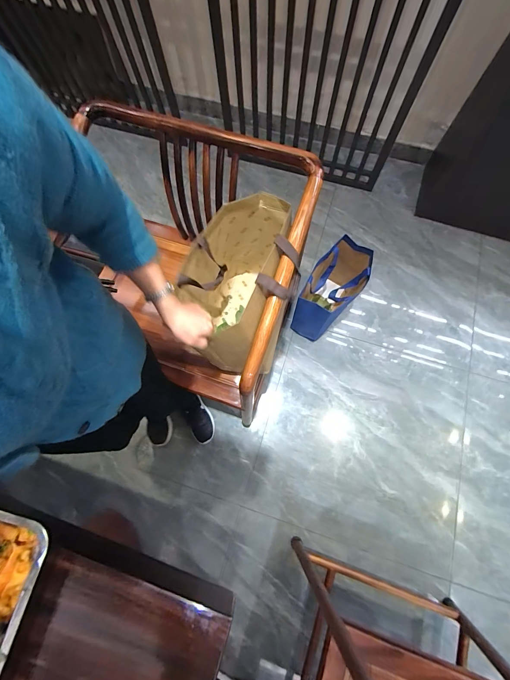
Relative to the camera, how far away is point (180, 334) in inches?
19.54

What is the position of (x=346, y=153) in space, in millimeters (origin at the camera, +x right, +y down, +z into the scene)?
(543, -1115, 1619)

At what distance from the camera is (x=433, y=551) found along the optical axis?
105.5 cm

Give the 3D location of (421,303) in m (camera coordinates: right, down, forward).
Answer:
(0.802, -0.179, 1.330)

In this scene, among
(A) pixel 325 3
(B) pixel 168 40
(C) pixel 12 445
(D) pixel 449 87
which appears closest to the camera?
(C) pixel 12 445

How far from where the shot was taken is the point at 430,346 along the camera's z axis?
1259mm

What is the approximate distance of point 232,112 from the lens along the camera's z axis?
5.319 feet

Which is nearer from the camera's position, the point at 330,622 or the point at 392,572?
the point at 330,622

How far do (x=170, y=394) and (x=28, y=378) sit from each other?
0.94m

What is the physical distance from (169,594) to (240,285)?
73.4 cm

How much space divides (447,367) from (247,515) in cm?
103.5

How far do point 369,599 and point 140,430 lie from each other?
1.05 meters

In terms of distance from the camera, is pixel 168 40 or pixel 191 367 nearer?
pixel 191 367

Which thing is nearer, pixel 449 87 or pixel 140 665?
pixel 140 665

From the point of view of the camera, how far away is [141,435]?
3.964ft

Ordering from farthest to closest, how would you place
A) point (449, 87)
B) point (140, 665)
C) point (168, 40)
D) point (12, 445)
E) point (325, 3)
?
point (168, 40) → point (449, 87) → point (325, 3) → point (140, 665) → point (12, 445)

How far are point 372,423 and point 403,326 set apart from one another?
473 millimetres

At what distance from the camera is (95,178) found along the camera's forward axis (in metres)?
0.30

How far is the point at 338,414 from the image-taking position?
1220 millimetres

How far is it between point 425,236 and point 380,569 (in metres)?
1.49

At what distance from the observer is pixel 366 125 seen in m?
1.48

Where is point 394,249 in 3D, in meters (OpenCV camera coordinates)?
(0.719, -0.470, 1.416)

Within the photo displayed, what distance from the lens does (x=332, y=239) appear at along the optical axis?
1455 millimetres
